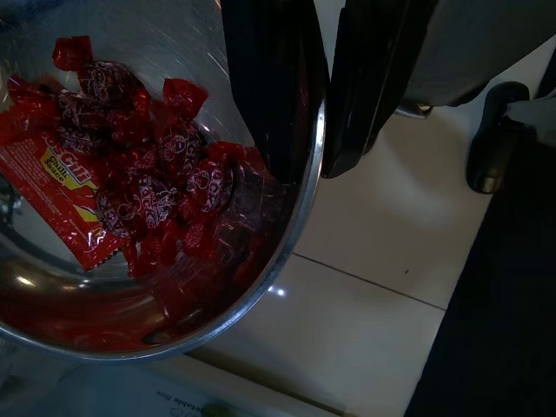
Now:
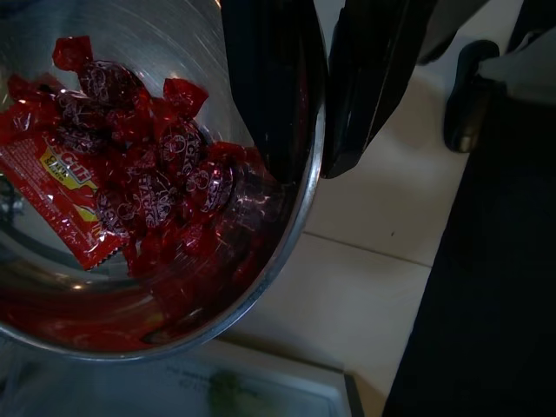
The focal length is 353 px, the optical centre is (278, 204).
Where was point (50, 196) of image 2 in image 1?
moved
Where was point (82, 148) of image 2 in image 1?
moved
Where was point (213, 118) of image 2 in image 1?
moved
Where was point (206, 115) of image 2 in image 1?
moved
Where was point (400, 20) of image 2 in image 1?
on the gripper
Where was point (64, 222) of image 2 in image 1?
moved
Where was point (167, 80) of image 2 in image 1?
moved
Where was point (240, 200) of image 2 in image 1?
moved
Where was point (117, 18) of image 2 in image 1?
moved
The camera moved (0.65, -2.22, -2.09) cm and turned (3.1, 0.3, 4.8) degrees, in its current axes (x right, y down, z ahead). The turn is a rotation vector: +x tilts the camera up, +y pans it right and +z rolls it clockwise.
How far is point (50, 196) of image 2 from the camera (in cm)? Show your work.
Same point in image 1: it moved, so can't triangulate
Estimated depth ≈ 15.5 cm
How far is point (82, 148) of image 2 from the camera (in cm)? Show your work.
Same point in image 1: it moved, so can't triangulate
Estimated depth ≈ 16.7 cm
